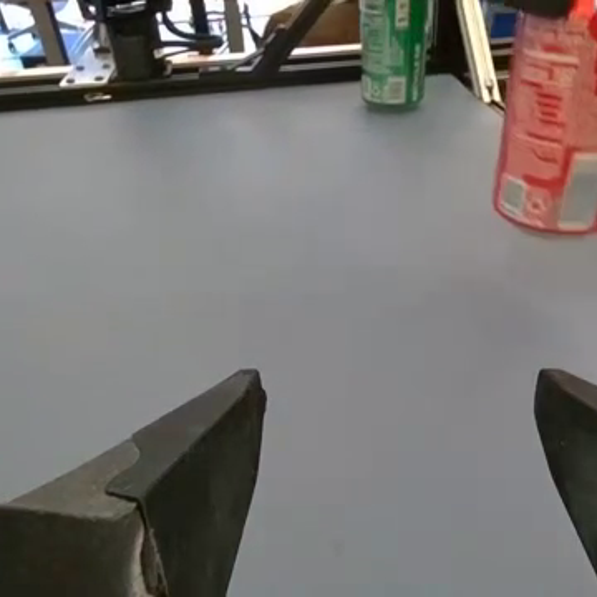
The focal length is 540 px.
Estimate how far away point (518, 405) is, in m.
0.249
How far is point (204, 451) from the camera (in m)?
0.075
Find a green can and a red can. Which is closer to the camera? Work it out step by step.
Green can: pixel (398, 50), depth ~ 51.2 cm
Red can: pixel (586, 65), depth ~ 23.4 cm
Depths: 23.4 < 51.2
Closer: red can
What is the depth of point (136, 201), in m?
0.415
